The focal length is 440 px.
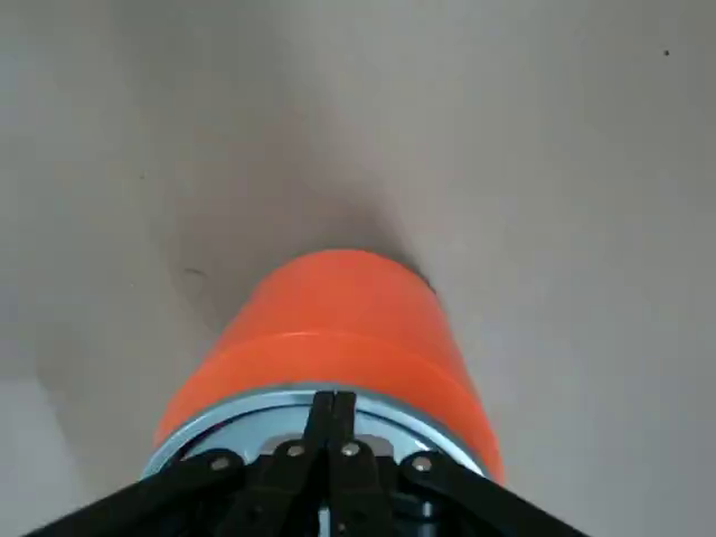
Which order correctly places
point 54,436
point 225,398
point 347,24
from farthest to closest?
point 54,436
point 347,24
point 225,398

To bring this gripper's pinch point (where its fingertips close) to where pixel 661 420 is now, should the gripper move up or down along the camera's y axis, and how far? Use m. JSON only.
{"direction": "down", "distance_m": 0.083}

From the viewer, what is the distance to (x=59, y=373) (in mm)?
384

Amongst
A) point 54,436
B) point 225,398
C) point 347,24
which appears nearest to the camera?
point 225,398

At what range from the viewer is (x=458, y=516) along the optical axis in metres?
0.092

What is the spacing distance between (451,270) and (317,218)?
0.117 meters

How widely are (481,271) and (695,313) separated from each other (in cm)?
19.0

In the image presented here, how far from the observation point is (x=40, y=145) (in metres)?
0.332

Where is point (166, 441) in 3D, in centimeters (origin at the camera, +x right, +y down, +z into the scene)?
(-7.1, 6.1, 15.8)

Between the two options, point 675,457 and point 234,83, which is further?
point 675,457

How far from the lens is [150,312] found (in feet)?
1.214

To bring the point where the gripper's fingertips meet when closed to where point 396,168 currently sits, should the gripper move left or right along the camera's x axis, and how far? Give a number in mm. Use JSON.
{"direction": "right", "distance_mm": 37}

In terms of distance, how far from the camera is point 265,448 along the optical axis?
163 millimetres

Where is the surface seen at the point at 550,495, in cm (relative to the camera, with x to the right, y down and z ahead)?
(18.6, 21.4, 41.8)

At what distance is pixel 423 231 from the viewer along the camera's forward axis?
13.75 inches

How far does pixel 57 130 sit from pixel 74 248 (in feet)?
0.305

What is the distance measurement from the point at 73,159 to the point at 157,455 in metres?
0.280

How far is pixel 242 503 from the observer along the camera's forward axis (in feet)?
0.269

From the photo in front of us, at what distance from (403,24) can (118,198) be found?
0.840 feet

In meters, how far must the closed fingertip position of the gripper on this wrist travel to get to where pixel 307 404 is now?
0.012

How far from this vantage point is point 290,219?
0.348 meters

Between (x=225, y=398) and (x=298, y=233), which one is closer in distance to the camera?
(x=225, y=398)

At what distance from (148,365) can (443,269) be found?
272 mm

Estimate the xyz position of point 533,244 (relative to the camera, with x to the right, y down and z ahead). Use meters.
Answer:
(0.141, -0.025, 0.352)

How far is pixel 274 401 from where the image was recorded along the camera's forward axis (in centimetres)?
15.5

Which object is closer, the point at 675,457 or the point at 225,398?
the point at 225,398

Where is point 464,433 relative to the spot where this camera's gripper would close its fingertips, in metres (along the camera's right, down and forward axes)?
(0.050, 0.012, 0.015)
